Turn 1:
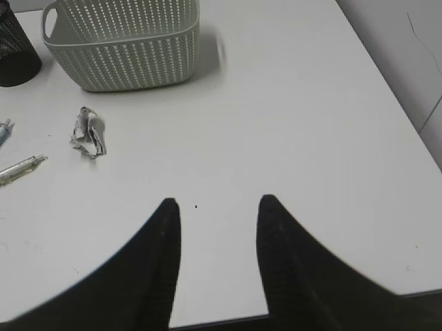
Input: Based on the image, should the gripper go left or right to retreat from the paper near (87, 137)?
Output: right
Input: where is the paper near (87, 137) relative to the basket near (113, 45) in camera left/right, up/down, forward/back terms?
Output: left: 4 cm, then down: 11 cm, then forward: 2 cm
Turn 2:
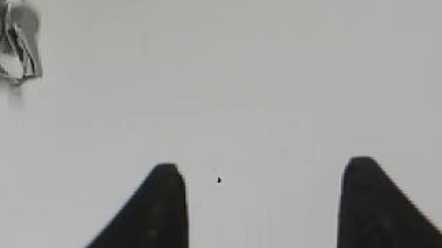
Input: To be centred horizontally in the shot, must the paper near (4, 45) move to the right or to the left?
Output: right
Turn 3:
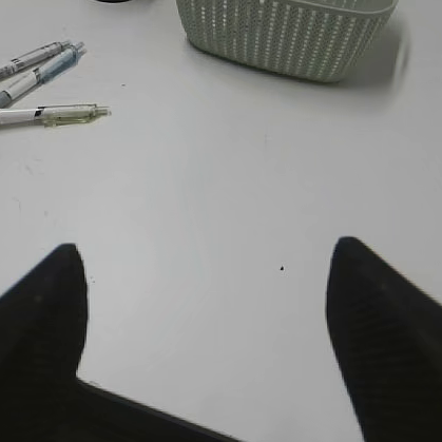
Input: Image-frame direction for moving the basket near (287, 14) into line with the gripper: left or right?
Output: left
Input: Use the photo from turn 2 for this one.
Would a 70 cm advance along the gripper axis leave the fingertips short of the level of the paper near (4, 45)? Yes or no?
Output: no
